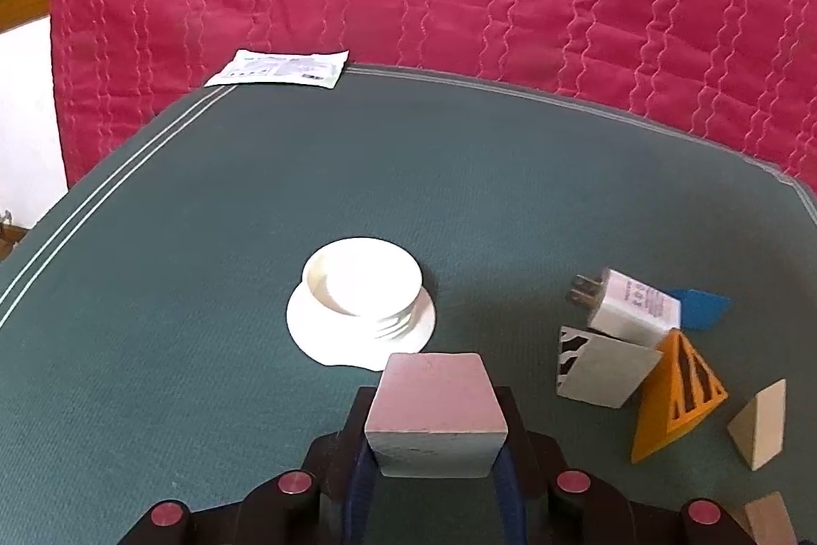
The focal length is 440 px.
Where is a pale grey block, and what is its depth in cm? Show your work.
Position in the image: (434, 410)
Edge pixels: (367, 416), (504, 416)
Size in the image = 504 - 367 = 137 px
True size ~ 3.1 cm
Distance = focal length * true size / size in the image = 440 * 3.1 / 137 = 10.0 cm
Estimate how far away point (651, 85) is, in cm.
47.3
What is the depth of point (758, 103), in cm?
45.6
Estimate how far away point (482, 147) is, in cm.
34.0
